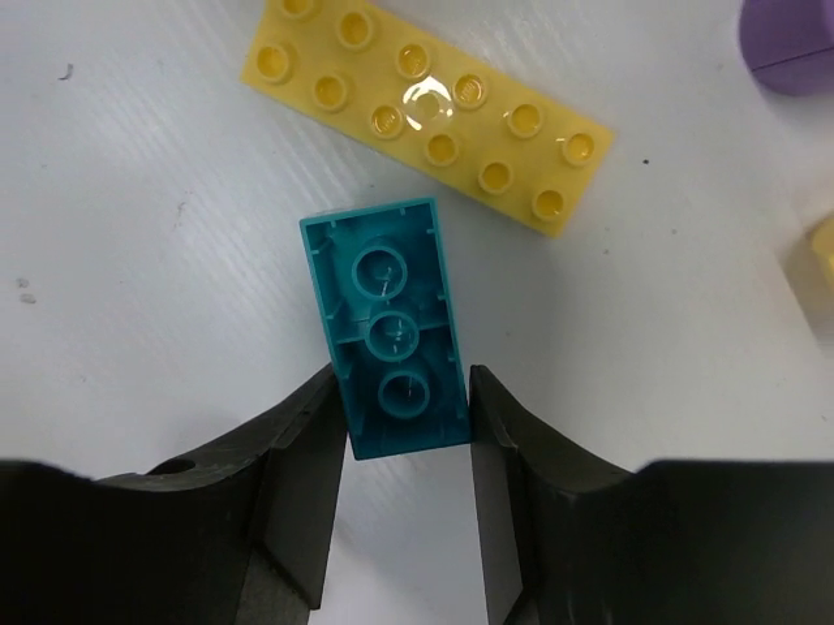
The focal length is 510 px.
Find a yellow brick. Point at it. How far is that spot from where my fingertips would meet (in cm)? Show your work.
Where the fingertips would meet: at (408, 374), depth ~ 14.9 cm
Yellow brick: at (343, 61), depth ~ 13.1 cm
Forward = object depth - fingertip depth = 13.1 - 14.9 = -1.8 cm
Right of the fingertips ~ -1.6 cm
Down from the fingertips ~ -8.3 cm
Straight-line distance = sqrt(forward**2 + right**2 + down**2) = sqrt((-1.8)**2 + (-1.6)**2 + (-8.3)**2) = 8.6 cm
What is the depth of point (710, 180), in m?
0.15
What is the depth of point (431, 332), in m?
0.13
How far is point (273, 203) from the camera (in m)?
0.15
